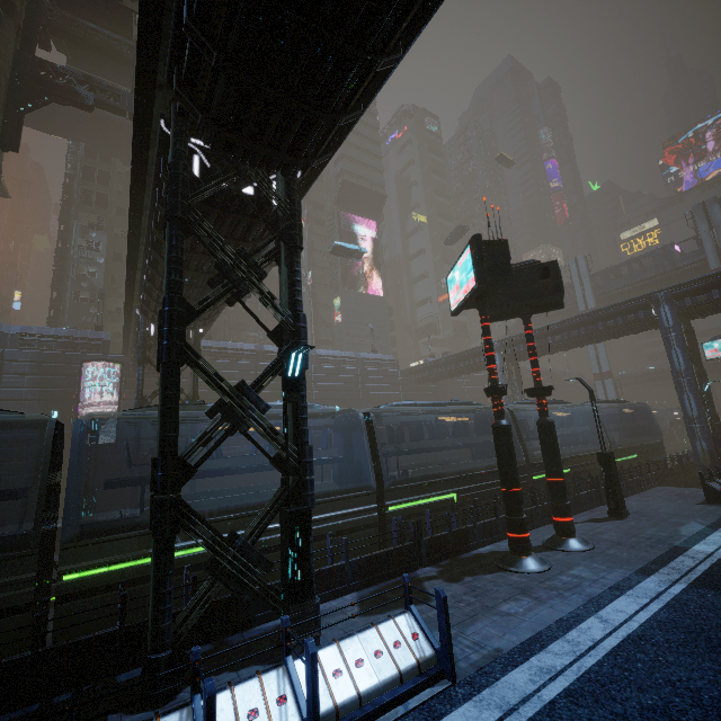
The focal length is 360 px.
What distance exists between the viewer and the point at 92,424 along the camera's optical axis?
17.4 m

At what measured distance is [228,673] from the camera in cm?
620

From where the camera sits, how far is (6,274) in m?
65.2

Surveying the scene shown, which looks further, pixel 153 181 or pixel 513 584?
pixel 153 181

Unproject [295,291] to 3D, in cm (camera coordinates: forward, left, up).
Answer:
(849, 153, 163)

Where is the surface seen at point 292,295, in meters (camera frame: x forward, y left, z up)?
(8.49, 1.61, 1.53)

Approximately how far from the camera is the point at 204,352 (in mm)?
33688

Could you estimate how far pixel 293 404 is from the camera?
8.02 metres

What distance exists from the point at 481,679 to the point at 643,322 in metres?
28.3

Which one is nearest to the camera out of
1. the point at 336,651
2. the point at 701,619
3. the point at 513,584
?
the point at 336,651

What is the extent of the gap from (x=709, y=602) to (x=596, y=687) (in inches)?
167

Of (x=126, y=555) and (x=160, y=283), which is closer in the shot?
(x=126, y=555)

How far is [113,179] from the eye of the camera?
43.8m

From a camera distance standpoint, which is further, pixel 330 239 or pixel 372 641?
pixel 330 239

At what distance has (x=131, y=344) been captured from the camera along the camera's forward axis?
27.3 metres

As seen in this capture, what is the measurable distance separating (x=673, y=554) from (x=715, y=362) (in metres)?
69.4

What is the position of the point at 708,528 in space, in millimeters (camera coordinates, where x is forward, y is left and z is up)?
(11938, -11508, -5577)

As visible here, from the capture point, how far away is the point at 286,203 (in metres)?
8.88

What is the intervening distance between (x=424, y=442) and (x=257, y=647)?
27.5ft

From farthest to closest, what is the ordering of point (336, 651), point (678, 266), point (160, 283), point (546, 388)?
point (678, 266), point (160, 283), point (546, 388), point (336, 651)

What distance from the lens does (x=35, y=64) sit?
66.6ft

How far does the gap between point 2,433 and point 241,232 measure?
26712mm

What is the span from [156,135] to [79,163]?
46.0 meters
